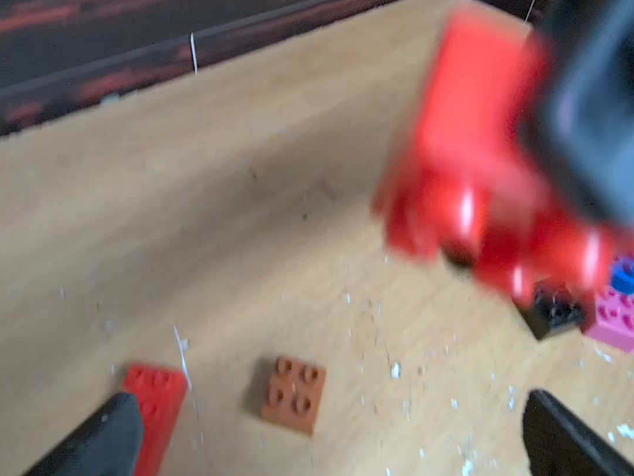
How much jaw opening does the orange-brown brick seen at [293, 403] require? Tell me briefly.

The orange-brown brick seen at [293, 403] is approximately 3.1cm in width.

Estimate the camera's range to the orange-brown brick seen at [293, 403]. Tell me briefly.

The range from the camera to the orange-brown brick seen at [293, 403] is 22.1cm.

